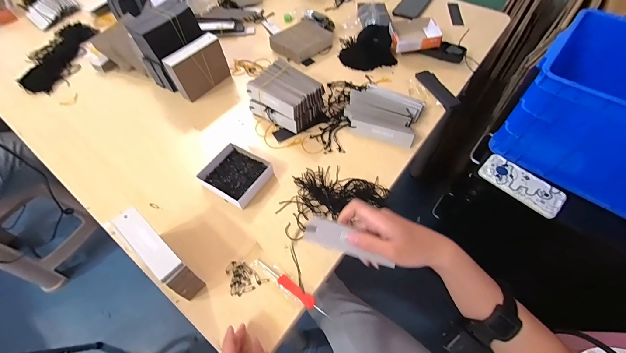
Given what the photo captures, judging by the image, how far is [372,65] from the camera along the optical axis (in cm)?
70.7

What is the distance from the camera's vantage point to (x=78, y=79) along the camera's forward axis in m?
0.710

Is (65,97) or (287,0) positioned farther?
(287,0)

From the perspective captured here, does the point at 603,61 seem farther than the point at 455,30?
No

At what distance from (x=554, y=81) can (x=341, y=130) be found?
389mm

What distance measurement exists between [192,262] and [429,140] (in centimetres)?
101.6

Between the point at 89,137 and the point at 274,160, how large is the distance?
1.246 feet

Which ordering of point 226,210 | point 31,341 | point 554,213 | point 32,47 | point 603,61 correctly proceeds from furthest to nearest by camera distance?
1. point 31,341
2. point 32,47
3. point 603,61
4. point 554,213
5. point 226,210

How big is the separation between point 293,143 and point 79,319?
117.7 cm

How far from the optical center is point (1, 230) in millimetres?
1191

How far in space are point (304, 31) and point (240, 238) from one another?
0.556 m

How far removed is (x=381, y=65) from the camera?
2.308 ft

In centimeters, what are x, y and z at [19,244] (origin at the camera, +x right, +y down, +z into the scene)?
(-128.1, 29.5, 123.1)

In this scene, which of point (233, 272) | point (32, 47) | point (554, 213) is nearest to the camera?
point (233, 272)

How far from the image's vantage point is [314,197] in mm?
503

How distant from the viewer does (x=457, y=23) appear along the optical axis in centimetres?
81.1

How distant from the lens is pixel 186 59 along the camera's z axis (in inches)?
23.34

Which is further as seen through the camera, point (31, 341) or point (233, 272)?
point (31, 341)

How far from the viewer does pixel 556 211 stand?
1.902ft

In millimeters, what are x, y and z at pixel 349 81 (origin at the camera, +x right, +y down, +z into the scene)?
(89, -227, 676)

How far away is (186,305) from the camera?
41.2cm

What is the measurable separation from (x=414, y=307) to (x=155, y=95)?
3.330 feet

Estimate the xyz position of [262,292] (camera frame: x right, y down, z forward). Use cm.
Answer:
(-7.5, 17.3, 42.3)
